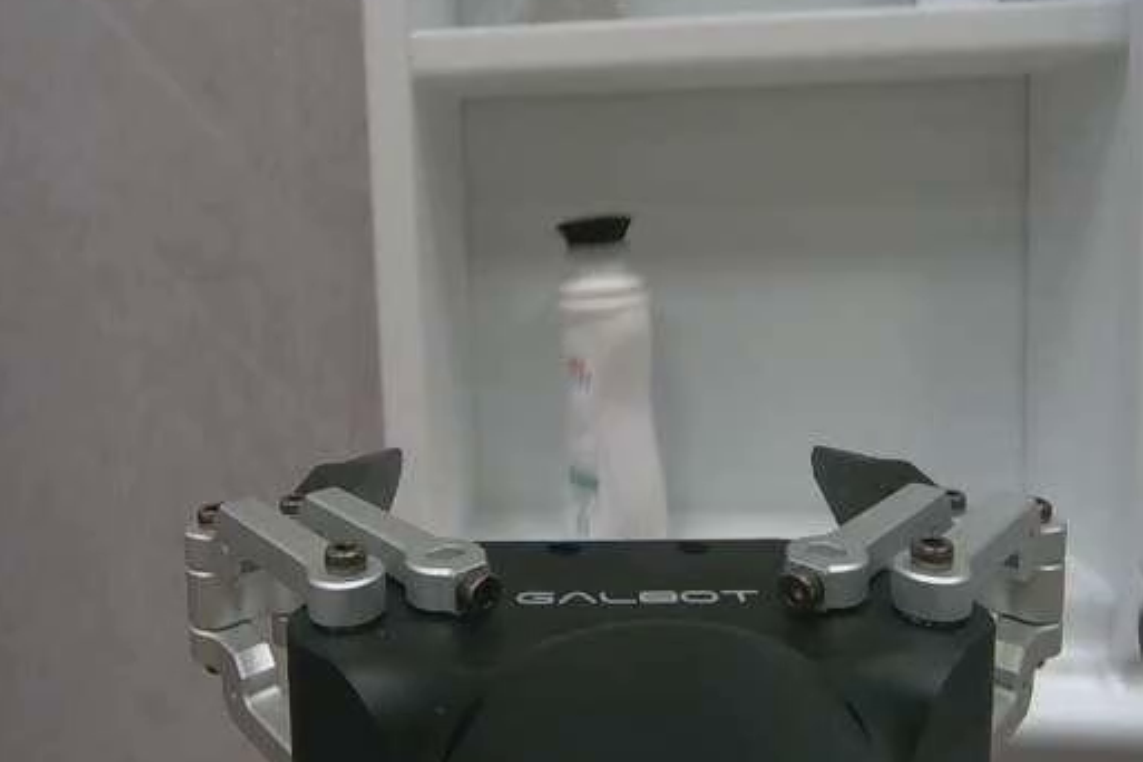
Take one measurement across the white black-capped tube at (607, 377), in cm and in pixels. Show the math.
True size ~ 3.5 cm
Edges: (569, 381), (651, 374)
Size in the image = sqrt((651 - 569)**2 + (381 - 374)**2) = 82 px
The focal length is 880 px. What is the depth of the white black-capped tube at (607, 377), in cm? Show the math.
Depth = focal length * true size / size in the image = 880 * 3.5 / 82 = 37.6 cm
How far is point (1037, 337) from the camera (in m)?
0.394
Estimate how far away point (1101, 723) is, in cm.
30.1
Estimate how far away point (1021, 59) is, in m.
0.345
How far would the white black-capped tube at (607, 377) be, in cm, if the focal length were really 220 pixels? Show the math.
Depth = focal length * true size / size in the image = 220 * 3.5 / 82 = 9.4 cm
